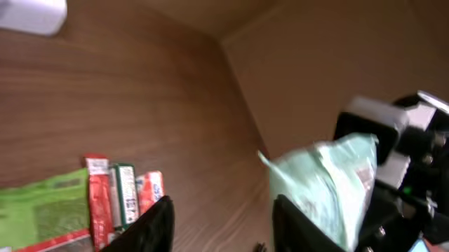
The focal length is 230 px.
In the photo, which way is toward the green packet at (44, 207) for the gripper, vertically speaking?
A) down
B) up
A
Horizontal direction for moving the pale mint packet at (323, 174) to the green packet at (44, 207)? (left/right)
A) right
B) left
B
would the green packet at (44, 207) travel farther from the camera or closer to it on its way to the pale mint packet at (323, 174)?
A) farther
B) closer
B
